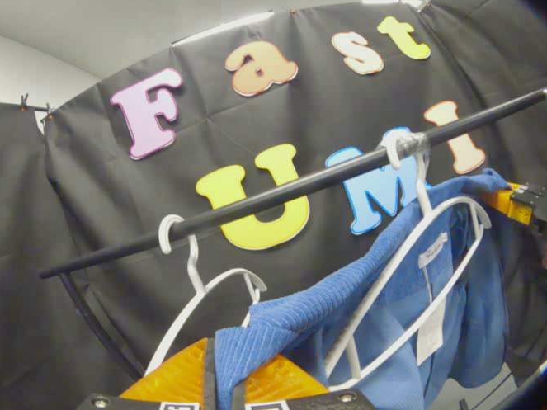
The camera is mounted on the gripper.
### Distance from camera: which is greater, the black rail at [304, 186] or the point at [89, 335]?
The point at [89, 335] lies farther out.

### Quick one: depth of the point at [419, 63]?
Roughly 88.8cm from the viewpoint.

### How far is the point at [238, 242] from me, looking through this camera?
About 82.3cm.

